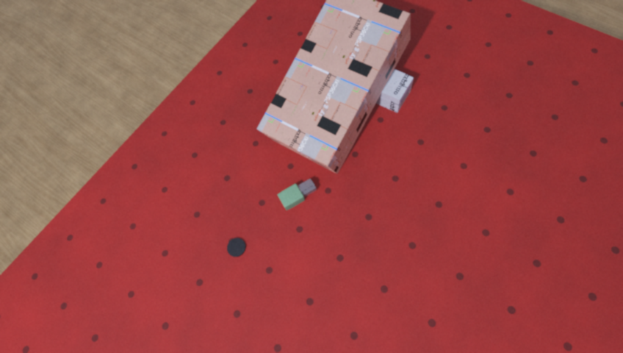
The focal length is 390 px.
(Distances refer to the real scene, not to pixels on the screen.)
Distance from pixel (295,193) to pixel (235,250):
7.9 centimetres
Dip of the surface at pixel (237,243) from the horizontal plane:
0°
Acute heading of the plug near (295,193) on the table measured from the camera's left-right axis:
30°
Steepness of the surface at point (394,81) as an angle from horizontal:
0°
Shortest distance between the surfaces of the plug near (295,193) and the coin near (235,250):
5.0 centimetres
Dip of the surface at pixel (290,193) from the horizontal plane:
0°
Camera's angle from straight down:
23°
